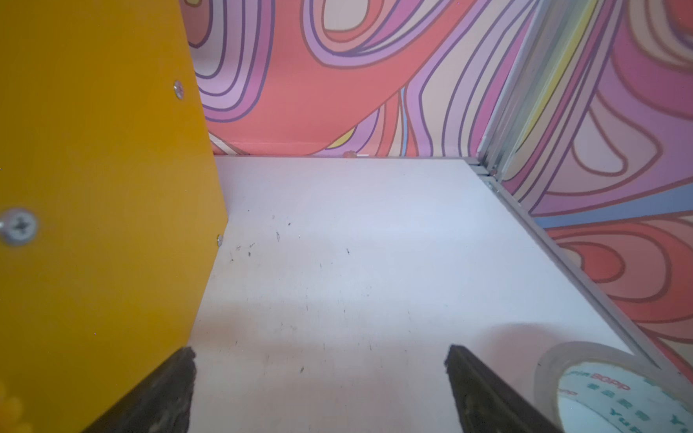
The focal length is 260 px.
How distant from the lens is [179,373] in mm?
79

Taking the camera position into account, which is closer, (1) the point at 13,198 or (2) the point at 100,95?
(1) the point at 13,198

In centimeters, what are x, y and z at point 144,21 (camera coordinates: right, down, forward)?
(-10.9, -9.8, 13.1)

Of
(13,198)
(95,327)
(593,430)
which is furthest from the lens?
(593,430)

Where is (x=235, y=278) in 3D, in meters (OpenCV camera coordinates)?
(-0.100, 0.051, 0.228)

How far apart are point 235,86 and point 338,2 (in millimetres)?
175

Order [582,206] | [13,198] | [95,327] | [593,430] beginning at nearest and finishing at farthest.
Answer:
[13,198]
[95,327]
[593,430]
[582,206]

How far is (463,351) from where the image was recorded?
0.093 m

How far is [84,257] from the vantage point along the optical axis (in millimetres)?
95

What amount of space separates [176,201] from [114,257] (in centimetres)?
6.2

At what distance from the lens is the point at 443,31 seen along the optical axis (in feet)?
1.210

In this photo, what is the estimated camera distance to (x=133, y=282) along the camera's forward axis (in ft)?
0.406

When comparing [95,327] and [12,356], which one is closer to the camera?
[12,356]

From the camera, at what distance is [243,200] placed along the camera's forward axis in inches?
12.21

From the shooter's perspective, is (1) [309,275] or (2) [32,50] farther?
(1) [309,275]

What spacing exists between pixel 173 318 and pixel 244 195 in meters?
0.176

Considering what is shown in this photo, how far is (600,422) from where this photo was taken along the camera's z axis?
0.609ft

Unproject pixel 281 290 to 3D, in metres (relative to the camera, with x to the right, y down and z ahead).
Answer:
(-0.058, 0.059, 0.225)

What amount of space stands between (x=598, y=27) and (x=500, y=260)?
274 millimetres

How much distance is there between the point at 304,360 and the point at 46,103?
18.3 centimetres

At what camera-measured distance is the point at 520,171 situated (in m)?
0.442

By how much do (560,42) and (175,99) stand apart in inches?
17.92

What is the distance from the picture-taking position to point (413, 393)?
183mm
